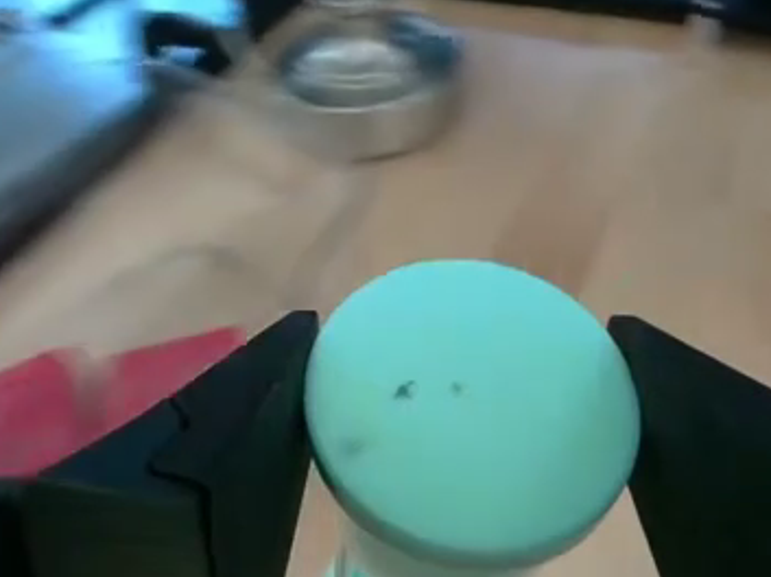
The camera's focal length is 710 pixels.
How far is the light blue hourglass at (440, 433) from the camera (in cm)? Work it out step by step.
Real size ≈ 4.2 cm
Endpoints: (311, 433), (638, 433)
Size in the image = 638 - 311 = 327 px
Distance from the camera = focal length × real size / size in the image = 710 × 4.2 / 327 = 9.1 cm
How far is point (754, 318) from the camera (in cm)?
31.2
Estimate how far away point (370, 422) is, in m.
0.091
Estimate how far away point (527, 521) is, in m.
0.084
